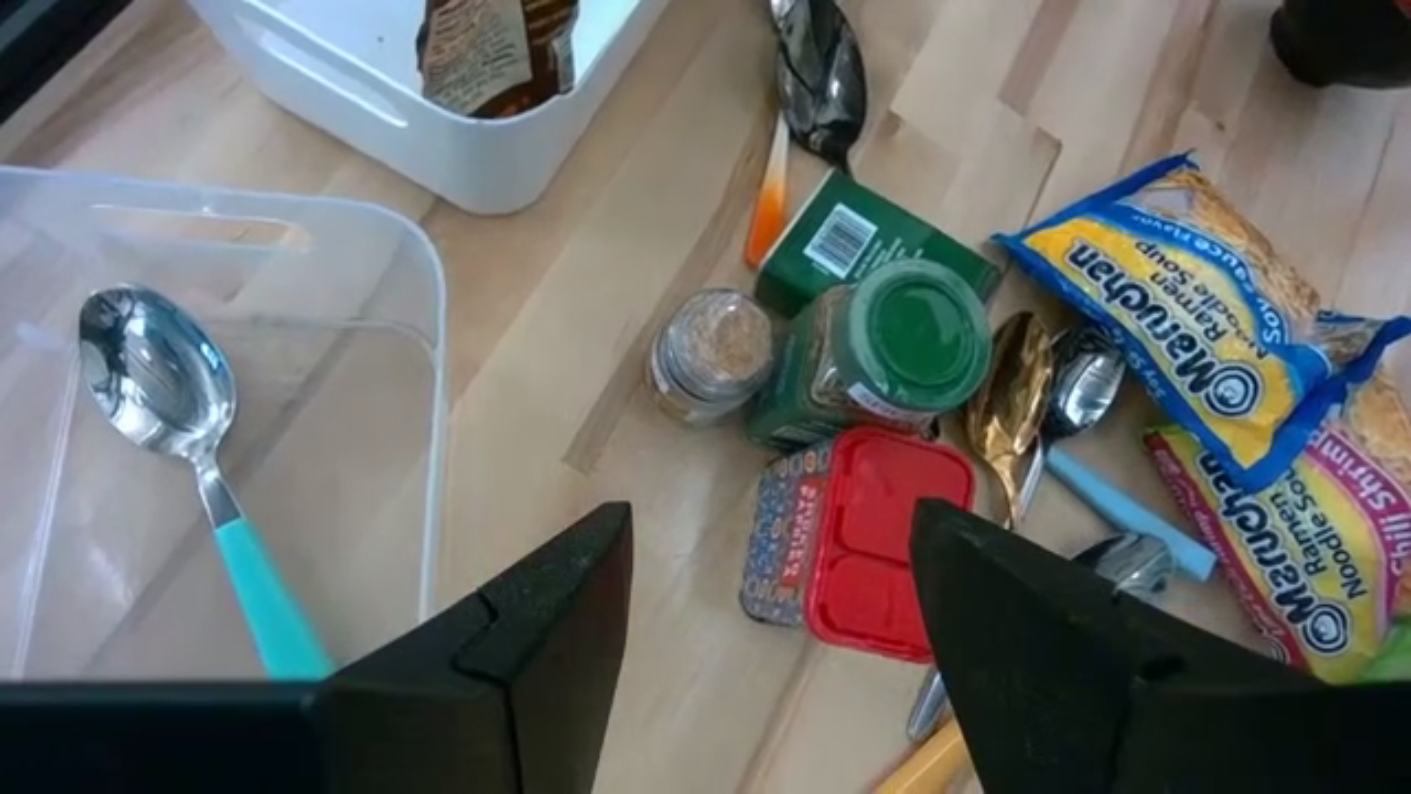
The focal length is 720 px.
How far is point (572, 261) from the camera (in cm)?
28.9
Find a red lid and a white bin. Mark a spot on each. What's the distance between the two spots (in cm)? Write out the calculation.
Red lid: pixel (894, 470), depth ≈ 21.5 cm
White bin: pixel (325, 51), depth ≈ 20.6 cm
Gap across the image ≈ 20.7 cm
Depth gap = 21.5 − 20.6 = 0.9 cm
Total distance = √(gap across the image² + depth gap²) = √(20.7² + 0.9²) = 20.7 cm
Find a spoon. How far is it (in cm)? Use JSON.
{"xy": [159, 378], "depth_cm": 22.4}
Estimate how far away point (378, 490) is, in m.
0.255
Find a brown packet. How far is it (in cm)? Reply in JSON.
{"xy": [492, 43], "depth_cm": 22.3}
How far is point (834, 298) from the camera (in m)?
0.213
